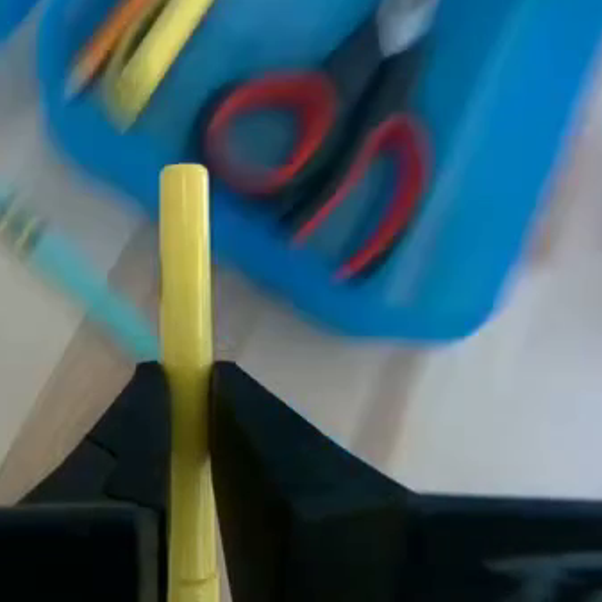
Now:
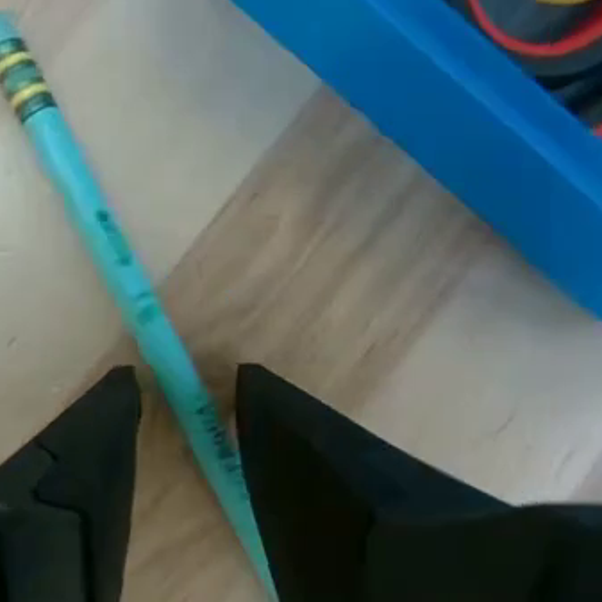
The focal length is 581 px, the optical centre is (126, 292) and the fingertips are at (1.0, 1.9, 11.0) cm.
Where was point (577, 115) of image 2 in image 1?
[284, 227]
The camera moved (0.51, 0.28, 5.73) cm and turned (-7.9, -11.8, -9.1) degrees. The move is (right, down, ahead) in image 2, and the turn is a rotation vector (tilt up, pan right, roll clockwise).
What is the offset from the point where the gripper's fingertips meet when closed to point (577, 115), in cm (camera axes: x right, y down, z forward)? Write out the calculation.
Match in image 1: (284, 227)
Lens distortion: small
Without the rotation = (284, 227) rotated by (7.9, 11.8, 9.1) degrees = (444, 174)
Shift in x = 444 − 577 = -133 px
Pixels from centre = 444 − 126 = 318 px
Depth = (focal length × move right − pixels from centre × move ahead) / shift = (581 × 0.51 − 318 × 5.73) / (-133) = (296.31 − 1822.14) / (-133) = -1525.83 / (-133) = 11.5 cm
Right of the camera ≈ 9.1 cm
Down from the camera ≈ -3.5 cm
Offset = (right, down, depth) − fingertips = (9.1, -3.5, 11.5) − (1.0, 1.9, 11.0) = (8.1, -5.4, 0.5) cm
If I closed now, would that point be between the fingertips? no
